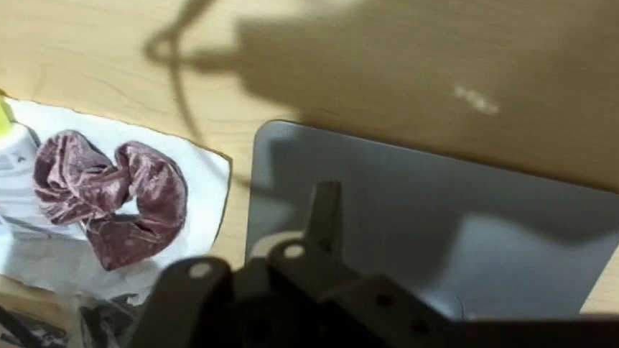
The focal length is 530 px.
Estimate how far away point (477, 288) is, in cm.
37.7
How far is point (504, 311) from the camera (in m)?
0.39
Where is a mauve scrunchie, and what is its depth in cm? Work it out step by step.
Position in the image: (84, 185)
Edges: (52, 137), (170, 242)
Size in the image = sqrt((170 - 52)^2 + (242 - 137)^2) = 158 px
Actual size ≈ 10.0 cm
Distance = focal length * actual size / size in the image = 530 * 10.0 / 158 = 33.5 cm
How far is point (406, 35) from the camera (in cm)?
29.0
